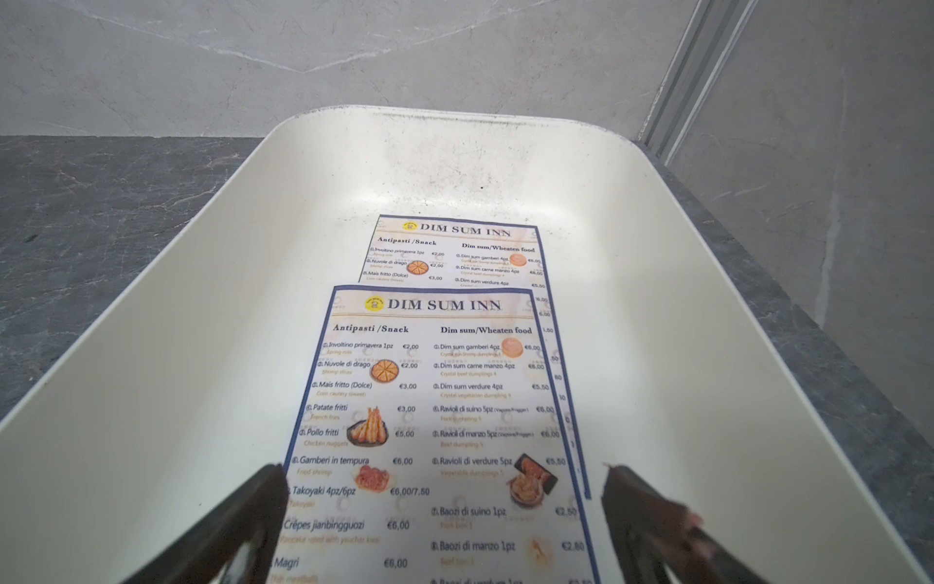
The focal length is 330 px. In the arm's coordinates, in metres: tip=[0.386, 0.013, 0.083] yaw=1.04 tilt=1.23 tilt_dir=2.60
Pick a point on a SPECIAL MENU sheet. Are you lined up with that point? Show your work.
SPECIAL MENU sheet: pixel (429, 465)
Going straight down, the gripper lands at: (445, 530)
Error right in the image ≈ -0.007 m
Error up in the image ≈ 0.025 m
Image right, in the arm's axes = (cos(yaw), sin(yaw)) = (cos(1.04), sin(1.04)) = (0.506, 0.862)
Image up, in the arm's axes = (-sin(yaw), cos(yaw)) = (-0.862, 0.506)
Move = error right * image right + error up * image up = -0.007 * (0.506, 0.862) + 0.025 * (-0.862, 0.506) = (-0.025, 0.007) m
Target = tip + move = (0.386, 0.013) + (-0.025, 0.007) = (0.361, 0.020) m
Distance to move = sqrt((-0.025)^2 + 0.007^2) = 0.026 m
Lined up (within 0.02 m)? 0.026 >= 0.02, so no
